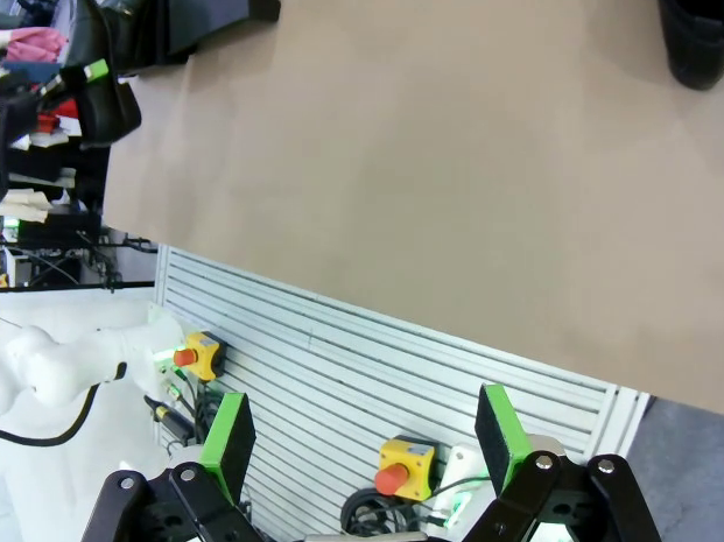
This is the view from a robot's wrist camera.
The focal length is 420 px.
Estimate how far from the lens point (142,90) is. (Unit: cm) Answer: Point (142,90) sits about 79.1 cm away.
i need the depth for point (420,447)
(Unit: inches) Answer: Point (420,447) sits about 22.7 in away.
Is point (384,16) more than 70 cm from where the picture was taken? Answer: no
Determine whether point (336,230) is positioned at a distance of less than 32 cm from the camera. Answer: no
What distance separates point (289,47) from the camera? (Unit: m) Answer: About 0.553 m.
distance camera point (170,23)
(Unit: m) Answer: About 0.614 m from the camera.
